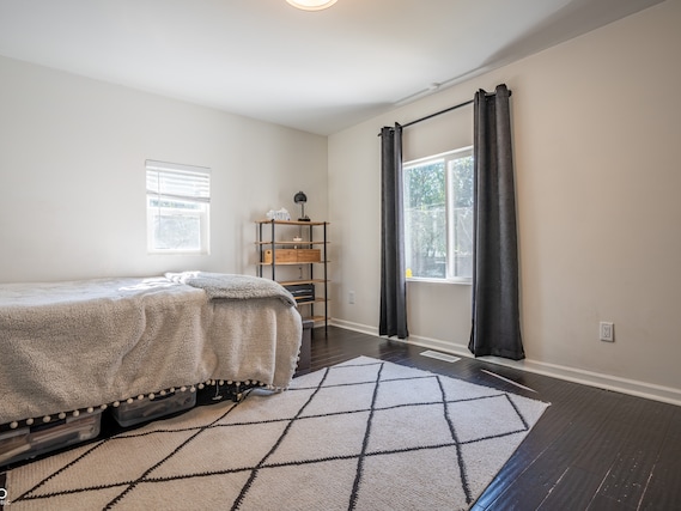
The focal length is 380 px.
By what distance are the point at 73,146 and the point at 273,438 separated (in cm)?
282

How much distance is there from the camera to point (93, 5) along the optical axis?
228cm

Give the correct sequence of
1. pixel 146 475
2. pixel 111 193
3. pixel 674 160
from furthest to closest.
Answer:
pixel 111 193 → pixel 674 160 → pixel 146 475

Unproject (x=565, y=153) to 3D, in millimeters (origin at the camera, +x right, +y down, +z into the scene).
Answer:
(1587, -716, 2572)

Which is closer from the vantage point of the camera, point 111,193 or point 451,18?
point 451,18

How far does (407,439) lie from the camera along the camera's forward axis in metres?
1.78

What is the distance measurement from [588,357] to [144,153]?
3.90 metres

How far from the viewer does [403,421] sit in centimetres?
196

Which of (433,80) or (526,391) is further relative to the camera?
(433,80)

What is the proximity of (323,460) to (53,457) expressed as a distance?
1192 mm

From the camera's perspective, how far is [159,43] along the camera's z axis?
2.67 metres

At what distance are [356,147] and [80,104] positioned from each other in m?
2.55

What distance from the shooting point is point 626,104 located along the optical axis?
2.29 m

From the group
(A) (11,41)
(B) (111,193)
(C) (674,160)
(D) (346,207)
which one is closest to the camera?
(C) (674,160)

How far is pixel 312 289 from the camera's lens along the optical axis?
13.9 ft

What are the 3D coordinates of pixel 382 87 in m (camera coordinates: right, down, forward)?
(0.38, -1.49, 3.32)

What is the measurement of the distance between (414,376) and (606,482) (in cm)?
130

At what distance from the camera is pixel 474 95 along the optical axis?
302cm

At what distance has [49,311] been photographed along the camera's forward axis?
1.68m

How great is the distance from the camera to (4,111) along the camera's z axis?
2.85 m

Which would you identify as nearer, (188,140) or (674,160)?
(674,160)

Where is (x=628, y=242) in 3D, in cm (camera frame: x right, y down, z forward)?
(183, -8, 230)

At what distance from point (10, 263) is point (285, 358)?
7.27 ft
